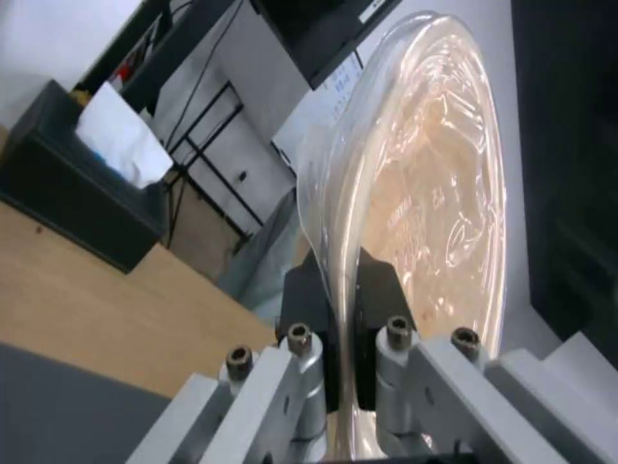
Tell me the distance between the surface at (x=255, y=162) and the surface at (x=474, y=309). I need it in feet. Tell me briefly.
9.1 feet or so.
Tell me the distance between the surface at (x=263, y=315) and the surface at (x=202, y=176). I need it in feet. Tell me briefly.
6.0 feet or so.
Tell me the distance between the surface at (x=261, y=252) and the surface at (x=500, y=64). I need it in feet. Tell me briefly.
9.6 feet or so.
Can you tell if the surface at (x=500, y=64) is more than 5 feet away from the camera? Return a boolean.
true
